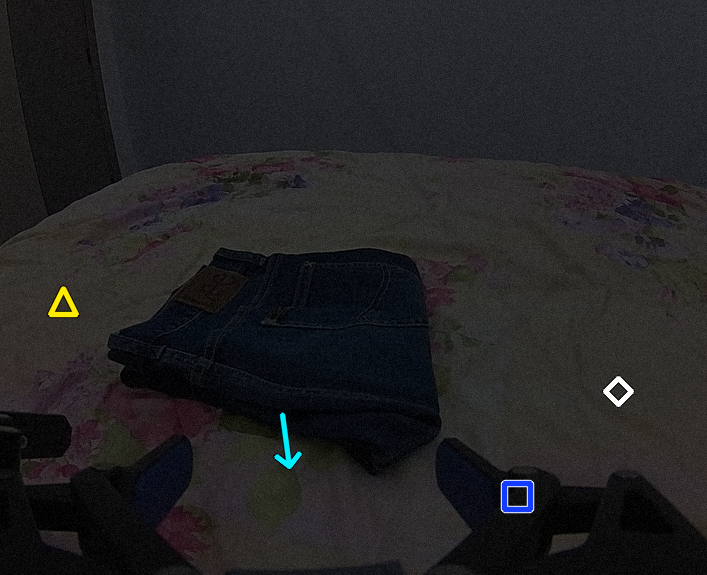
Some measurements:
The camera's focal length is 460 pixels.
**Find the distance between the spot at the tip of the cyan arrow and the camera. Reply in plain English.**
Estimated at 11.5 inches.

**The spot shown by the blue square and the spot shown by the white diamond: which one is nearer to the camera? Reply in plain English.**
Closer: the spot shown by the blue square

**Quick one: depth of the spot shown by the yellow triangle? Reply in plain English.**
It's roughly 19.8 inches from the lens.

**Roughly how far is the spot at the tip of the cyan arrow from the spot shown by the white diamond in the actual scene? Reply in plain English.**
Straight line: 10.8 inches.

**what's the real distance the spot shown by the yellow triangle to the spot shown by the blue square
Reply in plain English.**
22.8 inches

